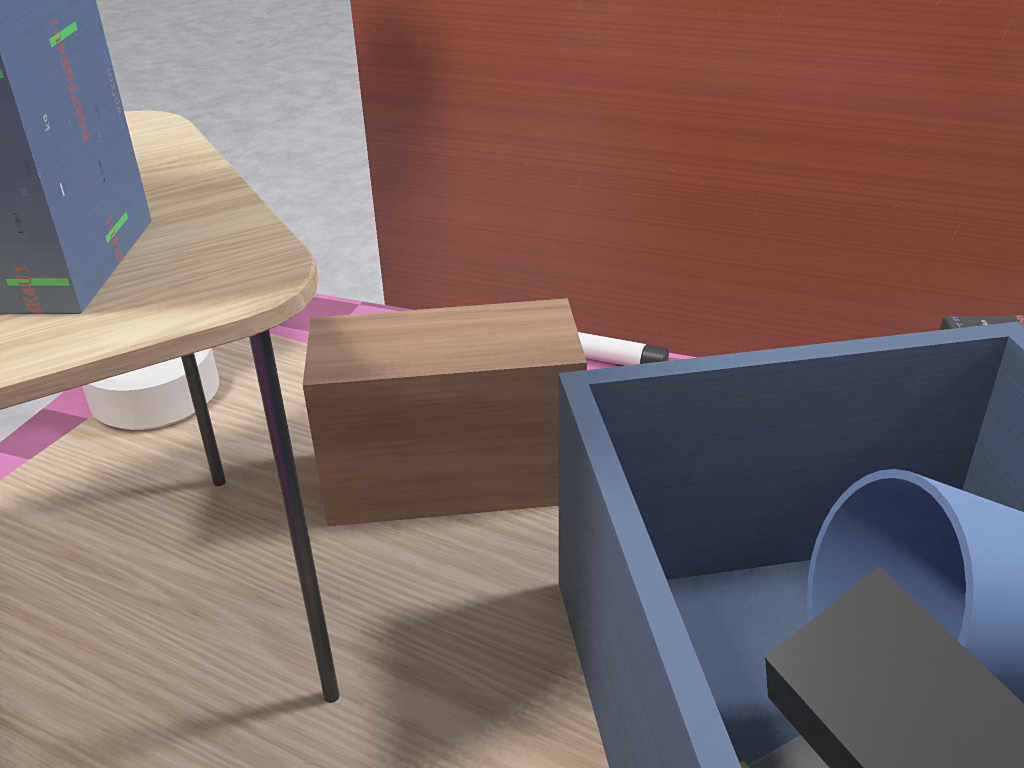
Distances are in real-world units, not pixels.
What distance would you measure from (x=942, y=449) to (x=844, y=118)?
0.42 metres

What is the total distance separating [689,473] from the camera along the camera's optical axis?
0.43 meters

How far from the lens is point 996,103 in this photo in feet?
2.44

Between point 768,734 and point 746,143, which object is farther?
point 746,143

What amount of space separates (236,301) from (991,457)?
33.1 centimetres

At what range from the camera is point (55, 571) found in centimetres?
48.5

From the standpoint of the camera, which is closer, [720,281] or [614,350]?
[614,350]

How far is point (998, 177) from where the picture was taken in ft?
2.53

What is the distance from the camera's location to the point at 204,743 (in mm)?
403

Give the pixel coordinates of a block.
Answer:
[438, 409]

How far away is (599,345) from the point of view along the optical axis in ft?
2.03

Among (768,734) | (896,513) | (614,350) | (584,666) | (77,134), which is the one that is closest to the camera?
(77,134)

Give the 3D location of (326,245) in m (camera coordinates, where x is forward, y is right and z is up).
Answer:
(2.279, -0.425, 0.318)

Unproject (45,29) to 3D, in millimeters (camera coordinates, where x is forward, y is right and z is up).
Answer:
(271, -127, 97)

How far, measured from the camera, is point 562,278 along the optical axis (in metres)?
0.96

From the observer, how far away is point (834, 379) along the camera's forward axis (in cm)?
41.4

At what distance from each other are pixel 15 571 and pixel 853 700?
400 mm

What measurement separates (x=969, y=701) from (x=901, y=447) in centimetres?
19.7
